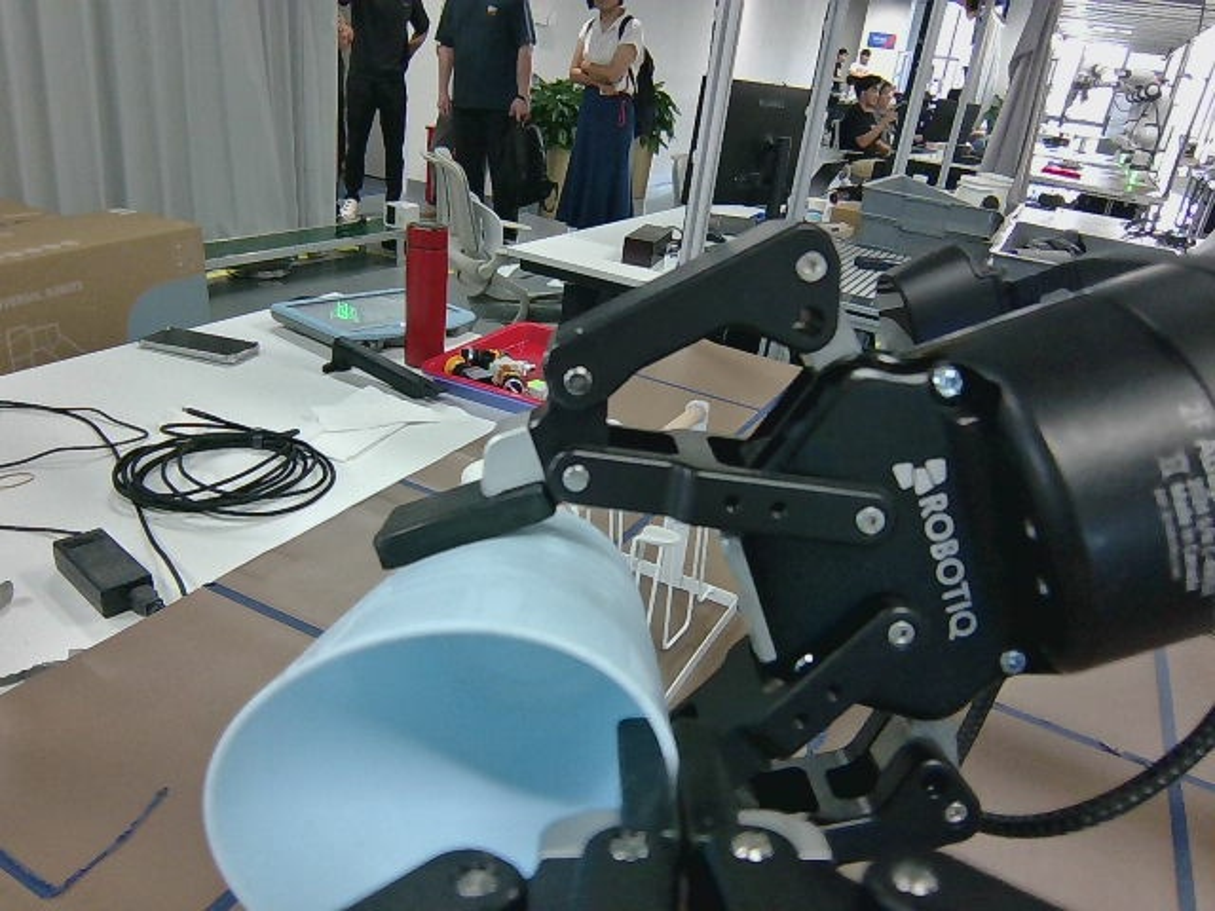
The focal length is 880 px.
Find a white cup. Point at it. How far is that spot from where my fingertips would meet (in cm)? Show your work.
Where the fingertips would meet: at (680, 774), depth: about 16.0 cm
White cup: at (445, 722), depth: about 19.6 cm
Forward = object depth - fingertip depth = 19.6 - 16.0 = 3.6 cm
Right of the fingertips: about -5.0 cm
Down from the fingertips: about 0.1 cm
Distance = sqrt(forward^2 + right^2 + down^2) = sqrt(3.6^2 + (-5.0)^2 + 0.1^2) = 6.2 cm
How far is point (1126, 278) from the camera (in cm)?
17.6
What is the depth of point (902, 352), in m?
0.18
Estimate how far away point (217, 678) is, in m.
0.62
